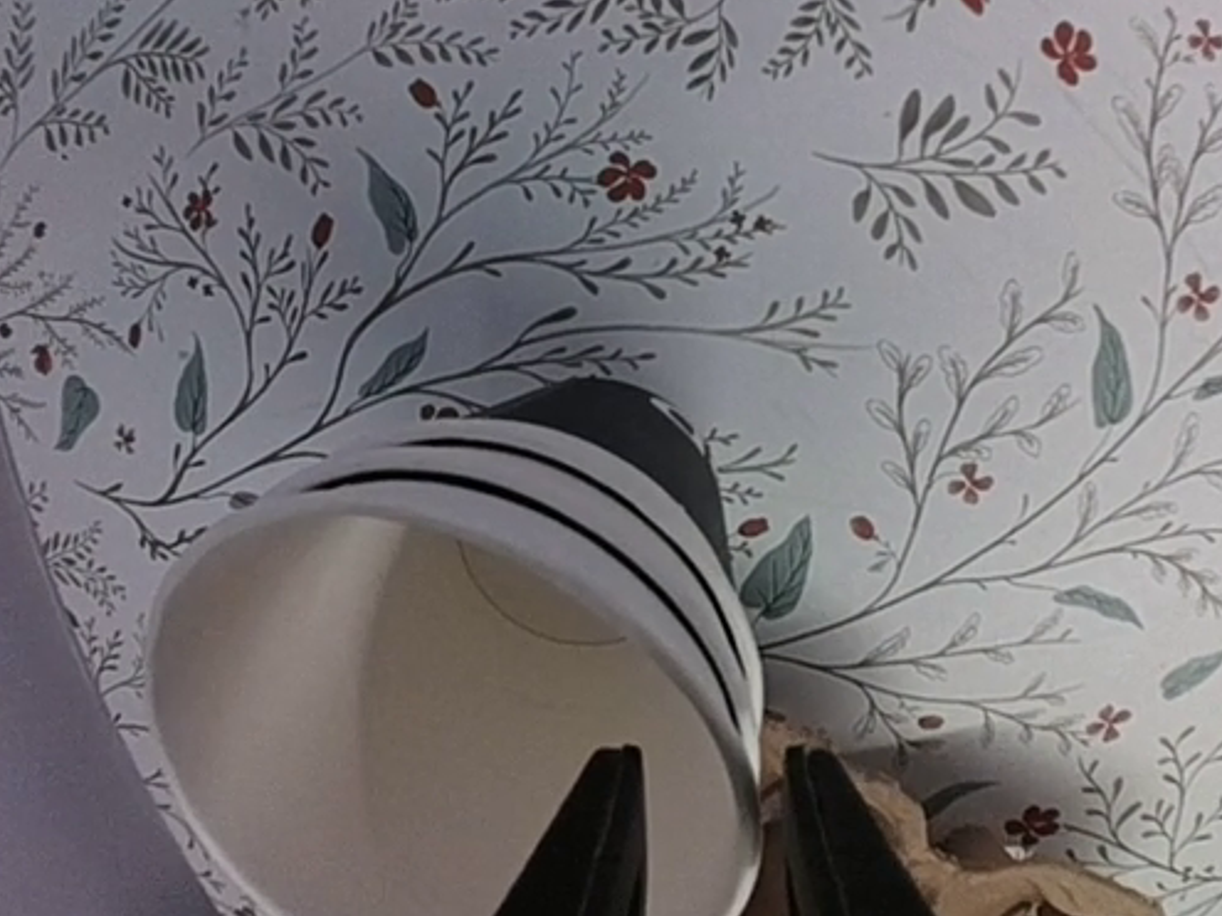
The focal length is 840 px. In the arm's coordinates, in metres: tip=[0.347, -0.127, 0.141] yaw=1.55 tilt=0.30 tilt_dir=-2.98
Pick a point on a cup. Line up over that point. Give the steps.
Cup: at (398, 653)
Going straight down, the gripper lands at: (742, 465)
Error right in the image ≈ -0.062 m
Error up in the image ≈ -0.011 m
Image right, in the arm's axes = (cos(yaw), sin(yaw)) = (cos(1.55), sin(1.55)) = (0.021, 1.000)
Image up, in the arm's axes = (-sin(yaw), cos(yaw)) = (-1.000, 0.021)
Move = error right × image right + error up × image up = -0.062 × (0.021, 1.000) + (-0.011) × (-1.000, 0.021) = (0.010, -0.062) m
Goal = tip + move = (0.347, -0.127) + (0.010, -0.062) = (0.357, -0.189) m
Distance to move = √(0.010² + (-0.062)²) = 0.063 m
Lined up already (within 0.02 m)? 0.063 ≥ 0.02, so no
